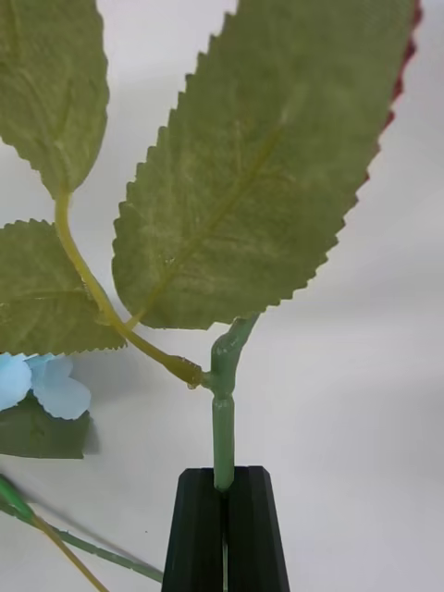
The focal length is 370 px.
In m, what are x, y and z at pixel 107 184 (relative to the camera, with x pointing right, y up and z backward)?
(-0.060, 0.062, -0.198)

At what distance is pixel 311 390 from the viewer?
0.225m

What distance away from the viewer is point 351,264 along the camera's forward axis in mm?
198

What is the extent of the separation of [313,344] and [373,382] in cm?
4.4

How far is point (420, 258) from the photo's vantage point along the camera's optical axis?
19.3 cm

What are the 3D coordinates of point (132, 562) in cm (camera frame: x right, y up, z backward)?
(-6.8, -21.4, -28.9)

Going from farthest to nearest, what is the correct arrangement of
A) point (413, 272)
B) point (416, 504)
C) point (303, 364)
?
point (416, 504), point (303, 364), point (413, 272)

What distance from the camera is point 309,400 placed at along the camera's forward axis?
0.227m

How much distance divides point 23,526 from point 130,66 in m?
0.340

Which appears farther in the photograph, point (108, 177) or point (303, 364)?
point (303, 364)

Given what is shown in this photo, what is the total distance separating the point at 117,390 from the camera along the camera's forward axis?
240 mm

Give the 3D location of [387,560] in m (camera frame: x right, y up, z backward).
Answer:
(0.123, -0.191, -0.262)

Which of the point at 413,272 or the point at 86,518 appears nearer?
the point at 413,272

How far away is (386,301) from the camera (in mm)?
202

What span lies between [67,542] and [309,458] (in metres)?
0.209

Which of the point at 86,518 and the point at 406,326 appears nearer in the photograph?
the point at 406,326

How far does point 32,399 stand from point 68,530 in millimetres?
122

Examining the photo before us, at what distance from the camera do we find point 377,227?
7.49 inches

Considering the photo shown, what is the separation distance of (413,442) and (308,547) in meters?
0.115

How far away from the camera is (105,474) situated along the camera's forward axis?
26.4cm

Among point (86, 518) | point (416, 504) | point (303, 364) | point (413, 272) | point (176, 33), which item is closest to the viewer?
point (176, 33)

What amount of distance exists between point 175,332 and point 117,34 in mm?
159

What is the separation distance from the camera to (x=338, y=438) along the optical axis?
0.766ft
